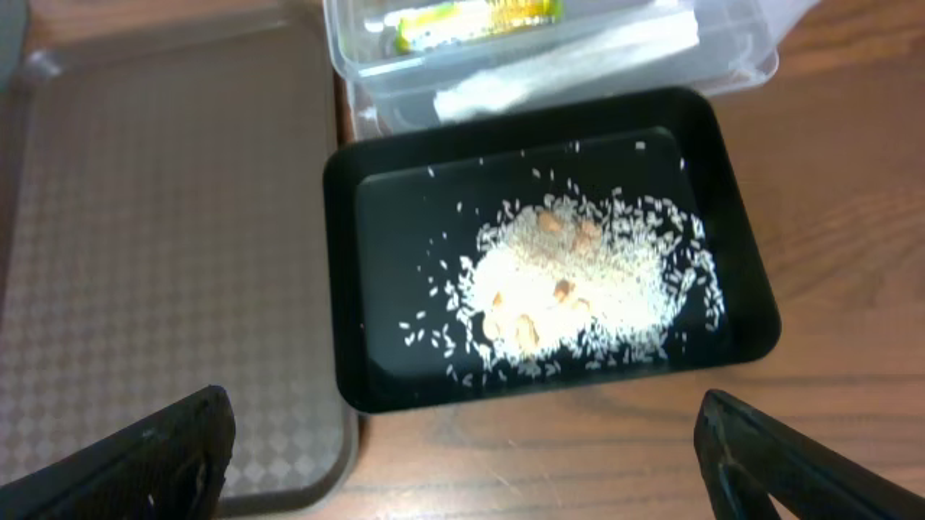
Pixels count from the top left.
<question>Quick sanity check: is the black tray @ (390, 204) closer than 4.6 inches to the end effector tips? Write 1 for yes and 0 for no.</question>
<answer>0</answer>
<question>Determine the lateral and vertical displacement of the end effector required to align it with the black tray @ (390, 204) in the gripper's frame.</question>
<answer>left: 2.1 inches, down: 1.6 inches</answer>
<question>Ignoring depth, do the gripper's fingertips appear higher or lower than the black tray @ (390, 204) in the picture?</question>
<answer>lower</answer>
